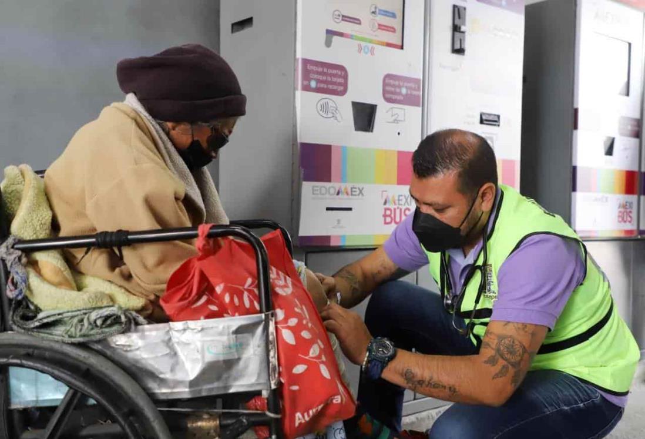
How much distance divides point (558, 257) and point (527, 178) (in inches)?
74.1

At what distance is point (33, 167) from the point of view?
6.84ft

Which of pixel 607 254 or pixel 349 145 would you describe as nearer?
pixel 349 145

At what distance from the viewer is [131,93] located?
1364 mm

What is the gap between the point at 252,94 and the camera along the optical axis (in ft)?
7.07

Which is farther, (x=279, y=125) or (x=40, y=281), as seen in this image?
(x=279, y=125)

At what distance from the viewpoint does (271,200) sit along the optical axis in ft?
6.82

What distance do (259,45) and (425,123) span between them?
2.24ft

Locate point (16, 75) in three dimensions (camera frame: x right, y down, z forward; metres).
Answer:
(-1.03, -0.48, 2.03)

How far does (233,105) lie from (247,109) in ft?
2.63

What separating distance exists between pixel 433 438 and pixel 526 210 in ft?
1.87

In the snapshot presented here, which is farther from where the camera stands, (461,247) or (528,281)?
(461,247)

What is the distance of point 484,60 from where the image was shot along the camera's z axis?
8.18ft

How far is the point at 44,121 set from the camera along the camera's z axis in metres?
2.10

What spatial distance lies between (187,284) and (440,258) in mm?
782

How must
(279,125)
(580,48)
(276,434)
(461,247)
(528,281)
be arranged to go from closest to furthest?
(276,434) → (528,281) → (461,247) → (279,125) → (580,48)

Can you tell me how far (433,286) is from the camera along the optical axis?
2.42 m

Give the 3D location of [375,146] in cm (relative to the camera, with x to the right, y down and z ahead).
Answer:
(19, -26, 216)

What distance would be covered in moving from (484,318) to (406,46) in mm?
1151

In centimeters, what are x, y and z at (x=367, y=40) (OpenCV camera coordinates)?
(16, -63, 212)

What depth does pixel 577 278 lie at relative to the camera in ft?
4.51

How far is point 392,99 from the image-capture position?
220cm

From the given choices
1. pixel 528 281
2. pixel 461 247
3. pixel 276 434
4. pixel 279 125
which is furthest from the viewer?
pixel 279 125
